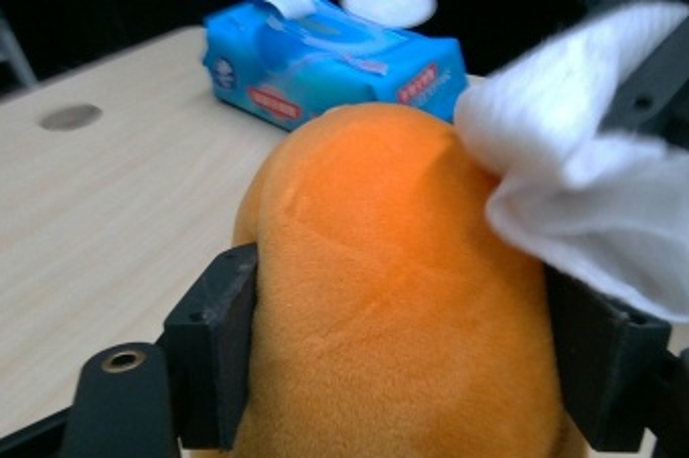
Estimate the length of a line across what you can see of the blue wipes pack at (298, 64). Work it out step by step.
True size ≈ 21.8 cm
Opposite edges: (205, 64), (463, 64)
Apparent size = 463 - 205 = 258 px
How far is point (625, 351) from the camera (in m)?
0.065
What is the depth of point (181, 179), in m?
0.315
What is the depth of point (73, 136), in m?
0.362
